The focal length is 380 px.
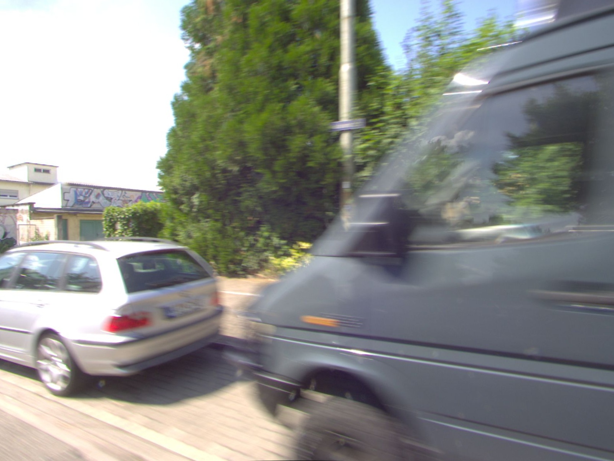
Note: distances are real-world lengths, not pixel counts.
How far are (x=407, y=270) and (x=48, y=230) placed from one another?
24820 millimetres

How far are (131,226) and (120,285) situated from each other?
15260 millimetres

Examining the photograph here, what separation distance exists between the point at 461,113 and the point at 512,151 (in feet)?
5.50

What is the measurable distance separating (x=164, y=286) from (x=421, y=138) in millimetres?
2908

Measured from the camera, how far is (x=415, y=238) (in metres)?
1.61

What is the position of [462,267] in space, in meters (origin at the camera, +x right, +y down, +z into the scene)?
(0.60, 0.14, 1.48)

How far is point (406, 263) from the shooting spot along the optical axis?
1604 millimetres

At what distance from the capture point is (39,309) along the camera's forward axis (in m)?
3.63

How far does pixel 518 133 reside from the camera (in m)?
2.87

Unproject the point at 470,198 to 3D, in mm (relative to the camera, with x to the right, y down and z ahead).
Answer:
(673, -127, 1582)

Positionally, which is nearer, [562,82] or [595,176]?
[562,82]

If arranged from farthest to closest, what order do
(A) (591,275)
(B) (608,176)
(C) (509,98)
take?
(B) (608,176) → (C) (509,98) → (A) (591,275)

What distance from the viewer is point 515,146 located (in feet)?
9.58

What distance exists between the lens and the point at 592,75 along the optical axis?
135cm

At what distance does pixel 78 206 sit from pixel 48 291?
98.4ft

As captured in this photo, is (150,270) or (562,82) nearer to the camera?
(562,82)

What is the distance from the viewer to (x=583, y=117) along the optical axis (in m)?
2.58

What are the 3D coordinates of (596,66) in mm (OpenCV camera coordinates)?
(1001, -545, 1349)

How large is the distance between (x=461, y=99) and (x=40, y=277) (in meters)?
4.53

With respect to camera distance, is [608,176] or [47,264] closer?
[608,176]

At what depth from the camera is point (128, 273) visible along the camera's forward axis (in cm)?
418

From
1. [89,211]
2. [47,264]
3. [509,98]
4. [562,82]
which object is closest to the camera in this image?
[562,82]

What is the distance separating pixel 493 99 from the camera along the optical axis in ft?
4.99
